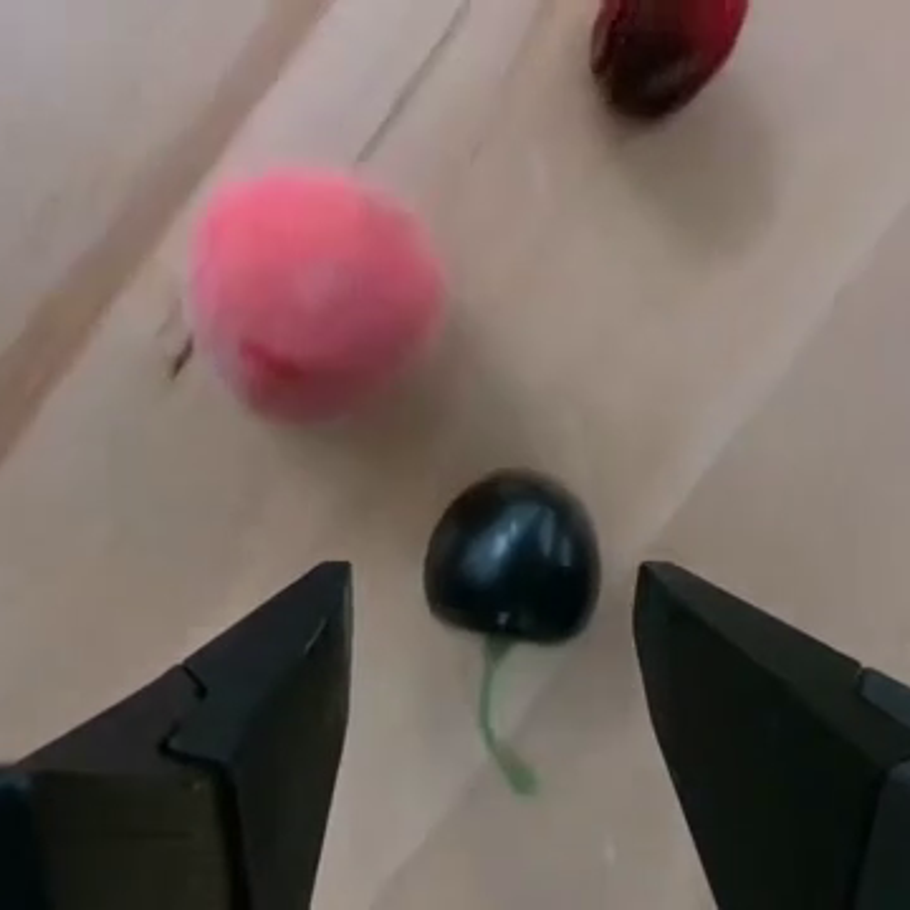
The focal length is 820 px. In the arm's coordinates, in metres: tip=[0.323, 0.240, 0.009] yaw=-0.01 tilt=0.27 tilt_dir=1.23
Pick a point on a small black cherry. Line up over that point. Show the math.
Small black cherry: pixel (511, 557)
Spot straight below the gripper: (507, 600)
Error right in the picture ≈ 0.000 m
Error up in the picture ≈ 0.006 m
Picture right, in the arm's axes = (cos(yaw), sin(yaw)) = (cos(-0.01), sin(-0.01)) = (1.000, -0.010)
Picture up, in the arm's axes = (-sin(yaw), cos(yaw)) = (0.010, 1.000)
Move = error right · picture right + error up · picture up = 0.000 · (1.000, -0.010) + 0.006 · (0.010, 1.000) = (0.000, 0.006) m
New position = tip + move = (0.323, 0.240) + (0.000, 0.006) = (0.323, 0.246) m
Length of the move = √(0.000² + 0.006²) = 0.006 m
Lined up already (within 0.02 m)? 0.006 < 0.02, so yes
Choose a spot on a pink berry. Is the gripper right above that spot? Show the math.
Pink berry: pixel (314, 286)
Spot straight below the gripper: (507, 600)
Error right in the picture ≈ -0.025 m
Error up in the picture ≈ 0.041 m
Picture right, in the arm's axes = (cos(yaw), sin(yaw)) = (cos(-0.01), sin(-0.01)) = (1.000, -0.010)
Picture up, in the arm's axes = (-sin(yaw), cos(yaw)) = (0.010, 1.000)
Move = error right · picture right + error up · picture up = -0.025 · (1.000, -0.010) + 0.041 · (0.010, 1.000) = (-0.025, 0.041) m
New position = tip + move = (0.323, 0.240) + (-0.025, 0.041) = (0.298, 0.281) m
Length of the move = √((-0.025)² + 0.041²) = 0.048 m
Lined up (within 0.02 m)? 0.048 ≥ 0.02, so no
